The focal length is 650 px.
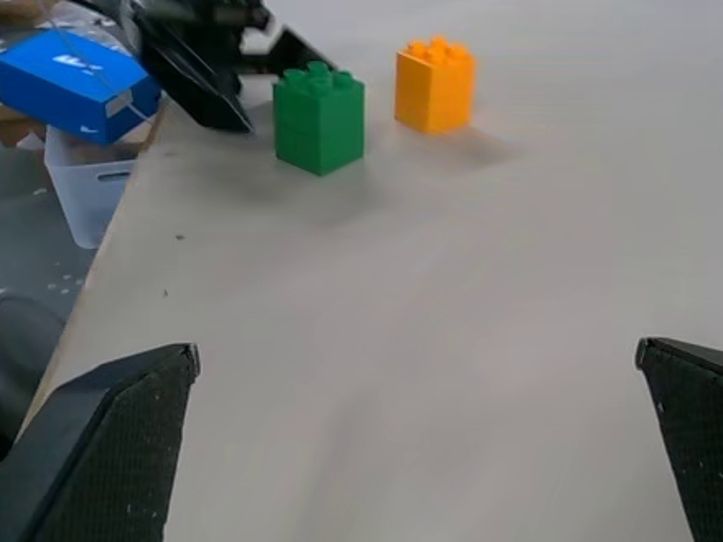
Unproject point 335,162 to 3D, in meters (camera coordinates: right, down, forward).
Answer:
(-0.012, -0.053, 0.322)

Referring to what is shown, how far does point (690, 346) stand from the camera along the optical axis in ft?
0.30

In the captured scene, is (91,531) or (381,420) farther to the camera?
(381,420)

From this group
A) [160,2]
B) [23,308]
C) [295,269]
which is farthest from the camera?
[23,308]

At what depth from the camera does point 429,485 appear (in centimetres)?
16.9

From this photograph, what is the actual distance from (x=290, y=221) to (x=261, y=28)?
0.13 meters

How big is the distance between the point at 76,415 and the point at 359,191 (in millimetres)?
244

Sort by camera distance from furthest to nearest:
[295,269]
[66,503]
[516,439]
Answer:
1. [295,269]
2. [516,439]
3. [66,503]

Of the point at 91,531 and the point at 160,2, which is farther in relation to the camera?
the point at 160,2

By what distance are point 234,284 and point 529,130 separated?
0.20 meters

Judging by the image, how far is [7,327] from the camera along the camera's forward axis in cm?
39.9

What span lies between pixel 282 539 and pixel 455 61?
26.7 cm

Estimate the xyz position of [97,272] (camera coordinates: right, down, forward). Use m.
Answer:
(-0.101, 0.001, 0.254)

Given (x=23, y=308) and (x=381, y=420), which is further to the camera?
(x=23, y=308)

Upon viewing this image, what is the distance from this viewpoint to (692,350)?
0.09 m

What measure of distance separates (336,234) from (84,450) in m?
0.21

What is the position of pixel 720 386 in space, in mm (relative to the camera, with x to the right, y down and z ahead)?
(45, 14, 78)

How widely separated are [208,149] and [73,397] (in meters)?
0.28

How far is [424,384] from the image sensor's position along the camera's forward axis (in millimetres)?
201

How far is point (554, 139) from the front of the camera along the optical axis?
36.0 centimetres

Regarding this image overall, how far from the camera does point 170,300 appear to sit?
0.24 metres

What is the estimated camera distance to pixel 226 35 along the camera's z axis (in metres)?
0.34

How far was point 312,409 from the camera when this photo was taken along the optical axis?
0.631 feet
